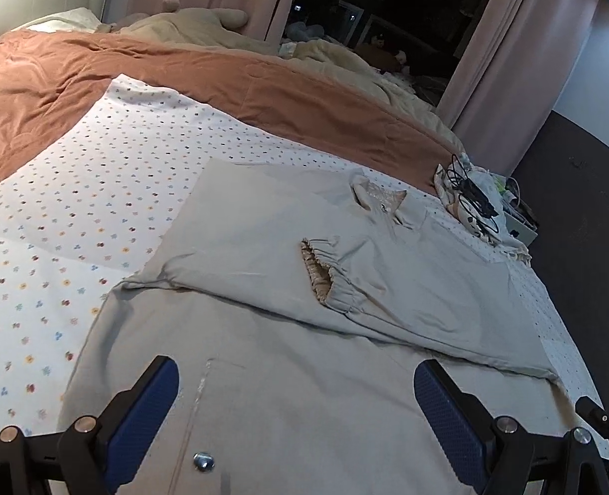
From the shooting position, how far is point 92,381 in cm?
15.6

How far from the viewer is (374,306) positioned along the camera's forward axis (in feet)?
1.09

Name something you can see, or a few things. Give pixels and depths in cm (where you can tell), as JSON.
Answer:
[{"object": "elastic cuff", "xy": [325, 271], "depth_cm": 34.7}, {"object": "large beige zip jacket", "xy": [295, 436], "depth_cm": 19.0}, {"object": "dotted white bedsheet", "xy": [21, 262]}, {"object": "metal snap", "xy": [203, 462], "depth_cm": 15.2}, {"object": "rust-brown blanket", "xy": [83, 70], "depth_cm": 45.5}]

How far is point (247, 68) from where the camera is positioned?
25.17 inches

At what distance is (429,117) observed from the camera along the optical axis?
881mm

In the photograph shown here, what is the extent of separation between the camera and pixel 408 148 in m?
0.80

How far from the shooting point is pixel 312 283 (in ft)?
1.07

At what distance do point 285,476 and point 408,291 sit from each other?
28.1cm

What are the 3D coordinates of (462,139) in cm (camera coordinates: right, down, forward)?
(87.6, -61.4, 147.0)

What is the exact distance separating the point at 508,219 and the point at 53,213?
173.2 cm

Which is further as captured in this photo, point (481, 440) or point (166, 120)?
point (166, 120)

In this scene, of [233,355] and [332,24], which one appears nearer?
[233,355]

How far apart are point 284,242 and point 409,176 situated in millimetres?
574

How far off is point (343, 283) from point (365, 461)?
0.594ft

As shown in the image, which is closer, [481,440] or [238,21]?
[481,440]

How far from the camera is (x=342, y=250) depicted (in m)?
0.39

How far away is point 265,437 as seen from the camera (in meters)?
0.18

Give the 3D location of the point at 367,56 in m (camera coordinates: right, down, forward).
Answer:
(0.436, -1.310, 1.776)
